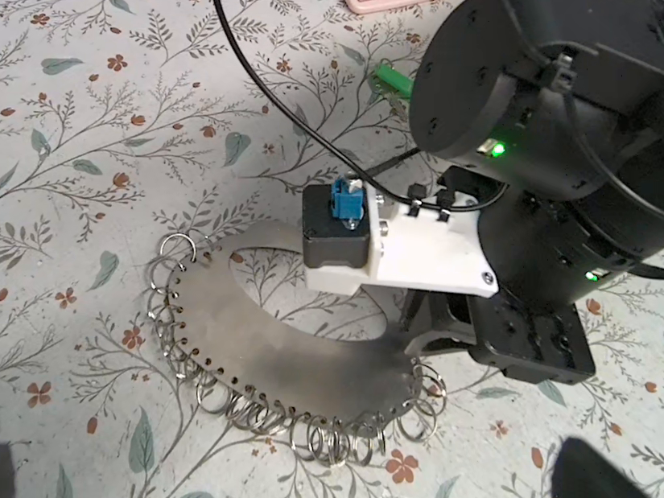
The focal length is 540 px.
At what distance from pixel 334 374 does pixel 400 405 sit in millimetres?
44

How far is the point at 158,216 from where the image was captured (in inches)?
14.83

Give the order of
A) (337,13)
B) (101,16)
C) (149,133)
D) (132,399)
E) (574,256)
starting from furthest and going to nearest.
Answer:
(337,13) > (101,16) > (149,133) > (132,399) > (574,256)

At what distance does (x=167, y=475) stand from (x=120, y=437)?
0.033m

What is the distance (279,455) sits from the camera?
13.13 inches

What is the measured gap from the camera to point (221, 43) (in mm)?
457

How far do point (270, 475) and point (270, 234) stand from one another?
144 mm

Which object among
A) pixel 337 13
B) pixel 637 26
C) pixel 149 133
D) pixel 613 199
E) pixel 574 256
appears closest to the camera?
pixel 637 26

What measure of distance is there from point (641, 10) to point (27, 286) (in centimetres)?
34.9

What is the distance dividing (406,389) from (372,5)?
1.089 ft

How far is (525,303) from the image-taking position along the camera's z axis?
27.6 cm

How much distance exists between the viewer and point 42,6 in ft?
1.416

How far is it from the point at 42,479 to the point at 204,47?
1.059 ft

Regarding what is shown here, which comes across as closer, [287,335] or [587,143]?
[587,143]

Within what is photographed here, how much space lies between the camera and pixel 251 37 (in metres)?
0.469

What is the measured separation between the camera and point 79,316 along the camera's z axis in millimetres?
336

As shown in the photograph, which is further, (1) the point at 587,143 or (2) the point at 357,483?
(2) the point at 357,483

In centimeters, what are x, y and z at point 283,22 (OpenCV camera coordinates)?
(-4.6, -20.0, 48.6)

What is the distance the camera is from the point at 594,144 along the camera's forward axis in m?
0.195

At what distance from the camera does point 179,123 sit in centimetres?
41.3

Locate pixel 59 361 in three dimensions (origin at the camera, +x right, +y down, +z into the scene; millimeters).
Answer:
(-164, 62, 323)

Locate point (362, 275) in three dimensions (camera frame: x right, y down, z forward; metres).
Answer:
(0.013, 0.010, 0.264)
